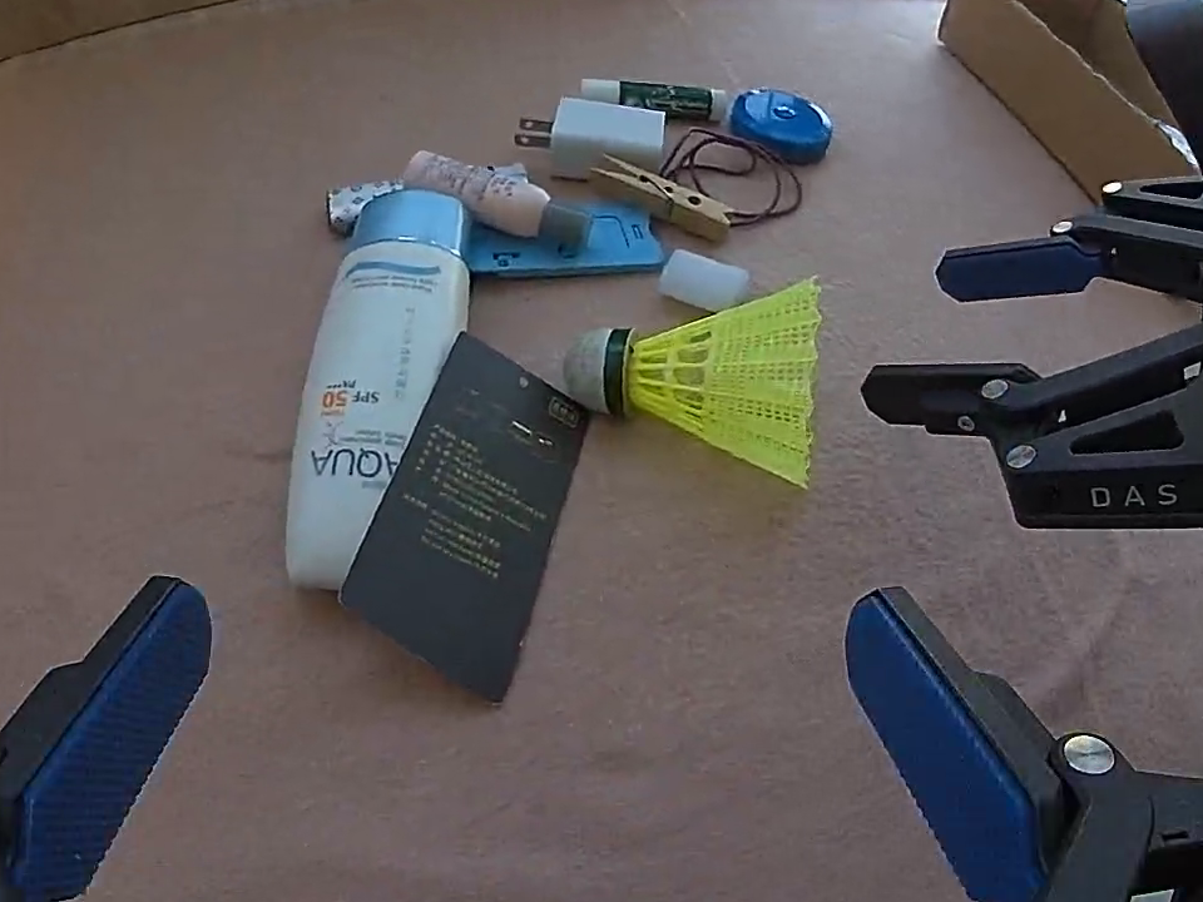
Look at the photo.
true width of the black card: 49 millimetres
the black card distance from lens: 196 millimetres
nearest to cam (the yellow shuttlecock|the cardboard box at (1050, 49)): The yellow shuttlecock
